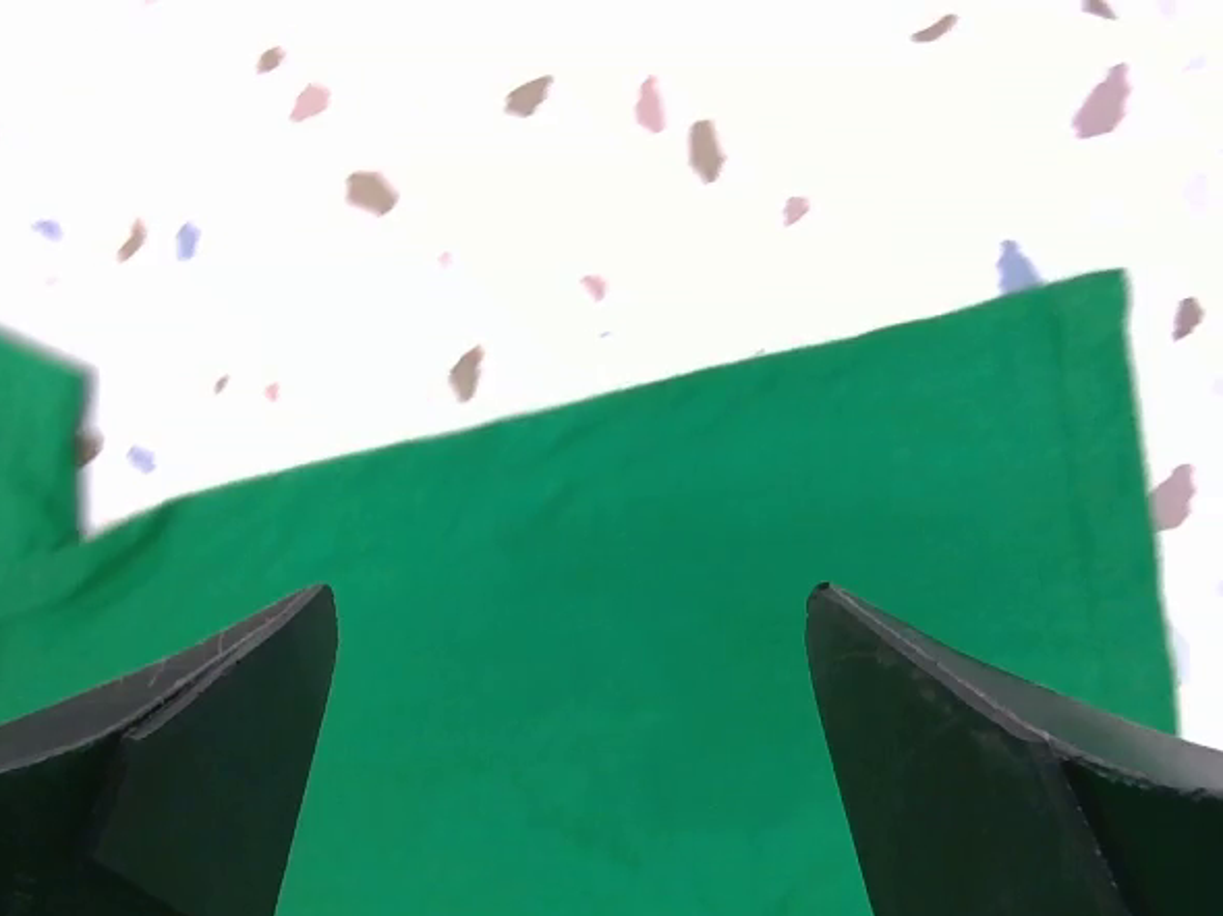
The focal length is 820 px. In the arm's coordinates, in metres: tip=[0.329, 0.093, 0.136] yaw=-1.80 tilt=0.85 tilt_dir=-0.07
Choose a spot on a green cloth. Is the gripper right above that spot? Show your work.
Green cloth: pixel (575, 788)
Where the gripper would land: (640, 551)
Offset right in the image ~ -0.023 m
Offset up in the image ~ -0.082 m
Image right, in the arm's axes = (cos(yaw), sin(yaw)) = (cos(-1.80), sin(-1.80)) = (-0.227, -0.974)
Image up, in the arm's axes = (-sin(yaw), cos(yaw)) = (0.974, -0.227)
Move = offset right * image right + offset up * image up = -0.023 * (-0.227, -0.974) + (-0.082) * (0.974, -0.227) = (-0.075, 0.041) m
Target = tip + move = (0.329, 0.093) + (-0.075, 0.041) = (0.254, 0.134) m
Distance to move = sqrt((-0.075)**2 + 0.041**2) = 0.085 m
Lined up (within 0.02 m)? 0.085 >= 0.02, so no
